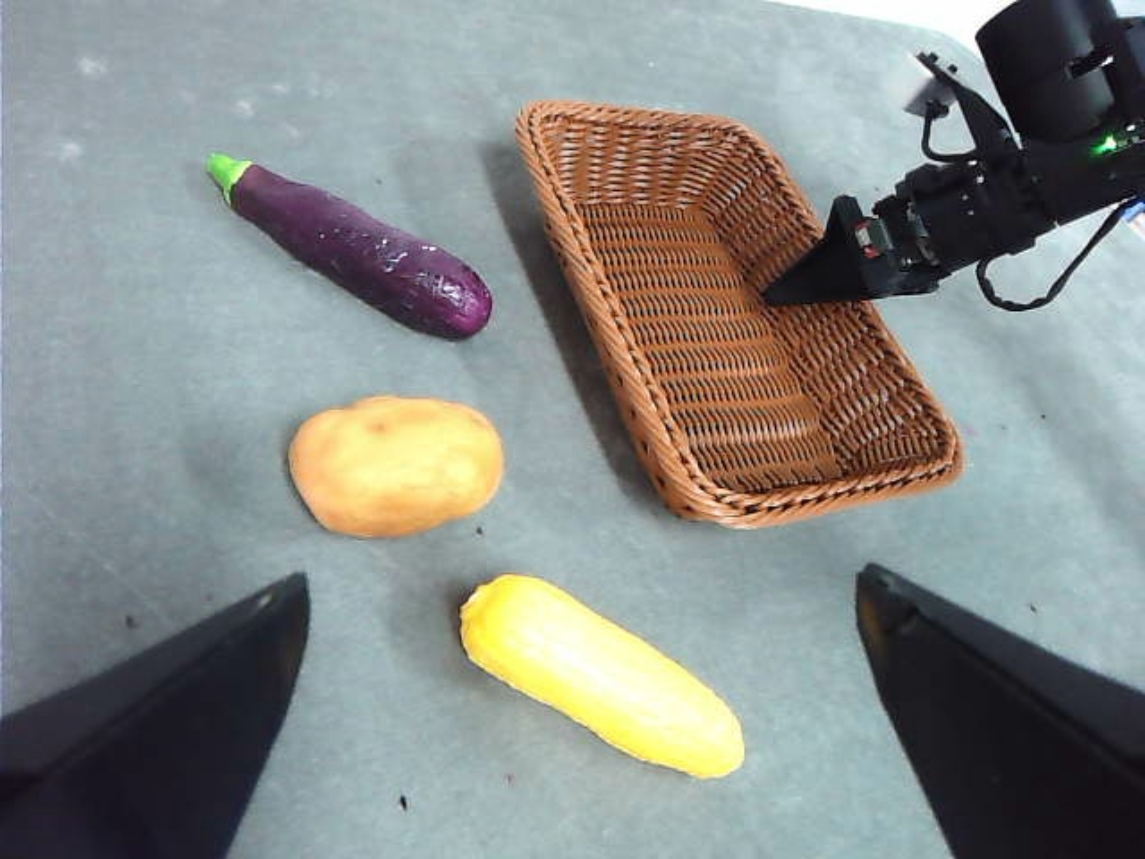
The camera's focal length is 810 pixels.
The yellow corn cob — real length? I need it in centimetres. Number only.
13.3
Check which of the yellow corn cob and the basket is farther from the camera.
basket
Width across the yellow corn cob, please. I need it in centimetres. Number only.
4.1
The yellow corn cob @ 539,639 is how far from the basket @ 770,416? I need it in centimetres. Number only.
24.3
